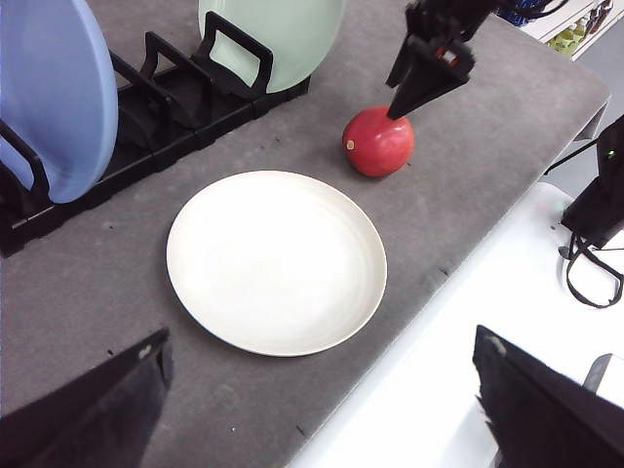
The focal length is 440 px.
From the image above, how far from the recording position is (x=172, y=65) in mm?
565

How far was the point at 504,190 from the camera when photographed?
570mm

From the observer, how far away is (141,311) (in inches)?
14.79

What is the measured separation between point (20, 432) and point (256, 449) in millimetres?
286

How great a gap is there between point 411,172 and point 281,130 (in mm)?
172

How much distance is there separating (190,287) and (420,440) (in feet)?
0.756

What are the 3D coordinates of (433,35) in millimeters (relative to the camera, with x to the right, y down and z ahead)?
(105, -190, 428)

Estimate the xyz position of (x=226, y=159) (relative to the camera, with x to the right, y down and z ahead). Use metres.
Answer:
(-0.111, -0.084, 0.503)

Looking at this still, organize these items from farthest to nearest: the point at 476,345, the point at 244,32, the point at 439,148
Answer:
the point at 439,148 > the point at 244,32 > the point at 476,345

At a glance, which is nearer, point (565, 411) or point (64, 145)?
point (565, 411)

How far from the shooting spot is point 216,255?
41.9 centimetres

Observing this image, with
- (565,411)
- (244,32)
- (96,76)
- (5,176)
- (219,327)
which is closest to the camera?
(565,411)

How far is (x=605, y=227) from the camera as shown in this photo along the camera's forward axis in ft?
1.669

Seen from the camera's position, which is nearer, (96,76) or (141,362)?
(141,362)

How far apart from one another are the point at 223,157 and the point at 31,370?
0.276 m

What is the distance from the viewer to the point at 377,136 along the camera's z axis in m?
0.485

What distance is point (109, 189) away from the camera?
1.418ft

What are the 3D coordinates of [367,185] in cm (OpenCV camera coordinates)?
(5.1, -5.6, 52.6)

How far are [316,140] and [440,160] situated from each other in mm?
166

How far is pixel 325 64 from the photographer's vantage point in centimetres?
66.0

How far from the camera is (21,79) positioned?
41.1 centimetres

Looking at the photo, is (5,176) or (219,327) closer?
(219,327)

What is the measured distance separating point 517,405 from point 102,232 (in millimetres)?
402
